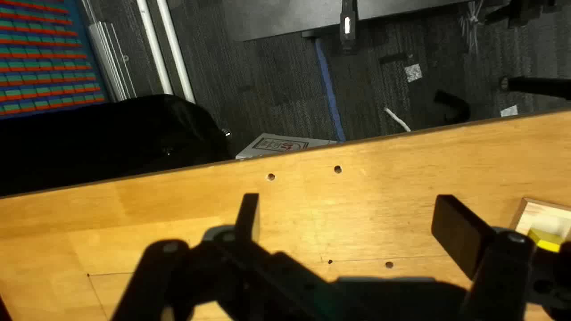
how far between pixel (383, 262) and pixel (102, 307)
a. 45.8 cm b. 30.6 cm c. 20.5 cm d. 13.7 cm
a.

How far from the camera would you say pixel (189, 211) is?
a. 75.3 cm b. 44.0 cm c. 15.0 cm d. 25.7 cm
b.

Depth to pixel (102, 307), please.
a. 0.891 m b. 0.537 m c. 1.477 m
b.

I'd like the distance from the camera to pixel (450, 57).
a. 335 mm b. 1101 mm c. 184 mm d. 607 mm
b.

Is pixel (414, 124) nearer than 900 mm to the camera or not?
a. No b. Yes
a.

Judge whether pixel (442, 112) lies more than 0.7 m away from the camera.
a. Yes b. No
a.

